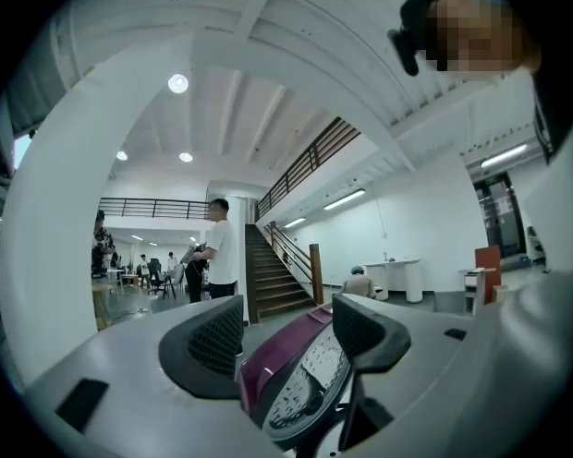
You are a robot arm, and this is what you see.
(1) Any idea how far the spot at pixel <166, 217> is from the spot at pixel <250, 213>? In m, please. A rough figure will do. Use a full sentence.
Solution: The distance separating the spot at pixel <166, 217> and the spot at pixel <250, 213> is roughly 4.0 m.
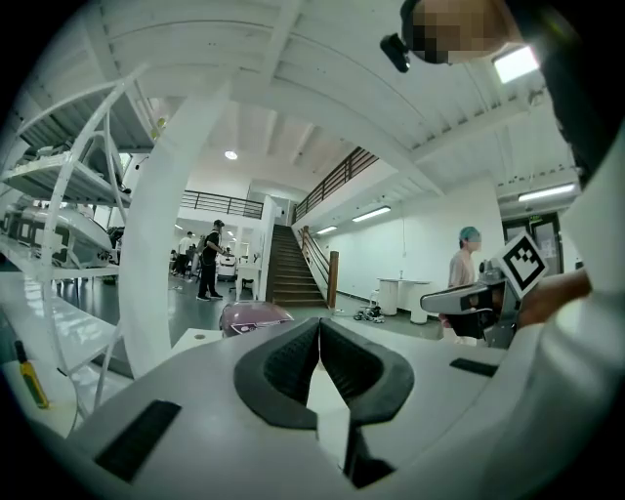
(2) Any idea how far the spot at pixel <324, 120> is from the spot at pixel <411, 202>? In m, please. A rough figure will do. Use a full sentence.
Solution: The distance separating the spot at pixel <324, 120> and the spot at pixel <411, 202> is roughly 2.7 m.
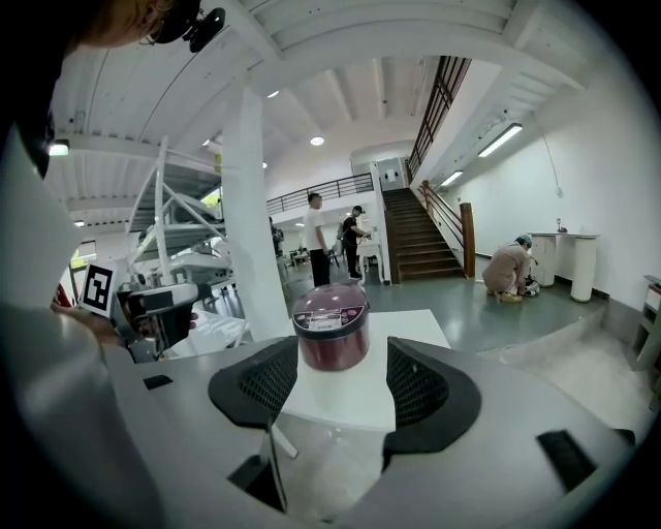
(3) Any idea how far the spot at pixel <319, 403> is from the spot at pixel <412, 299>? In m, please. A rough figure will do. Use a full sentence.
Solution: The distance separating the spot at pixel <319, 403> and the spot at pixel <412, 299> is roughly 2.0 m.
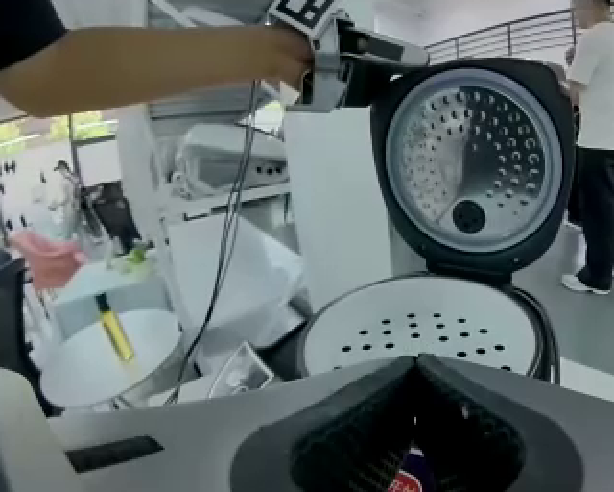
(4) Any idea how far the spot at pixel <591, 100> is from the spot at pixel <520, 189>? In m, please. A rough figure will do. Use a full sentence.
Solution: The distance separating the spot at pixel <591, 100> and the spot at pixel <520, 189> is roughly 1.3 m.
